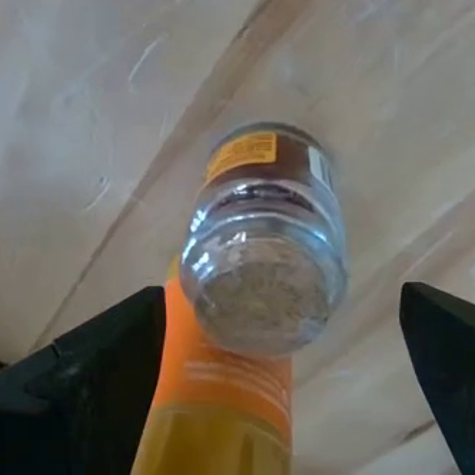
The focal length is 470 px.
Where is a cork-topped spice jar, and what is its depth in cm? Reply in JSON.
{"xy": [265, 248], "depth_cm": 10.1}
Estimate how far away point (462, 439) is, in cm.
8.1
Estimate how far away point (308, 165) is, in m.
0.127
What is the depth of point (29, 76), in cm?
14.2
